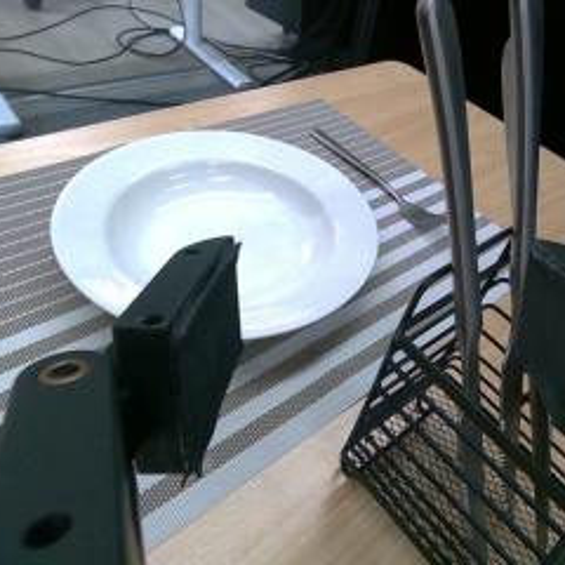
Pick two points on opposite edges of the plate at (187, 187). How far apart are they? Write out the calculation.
True span ≈ 20.5 cm
Edge pixels: (57, 202), (372, 258)
Span in pixels = √((372 - 57)² + (258 - 202)²) = 320 px
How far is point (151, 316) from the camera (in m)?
0.077
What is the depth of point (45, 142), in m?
0.423
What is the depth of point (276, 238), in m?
0.378
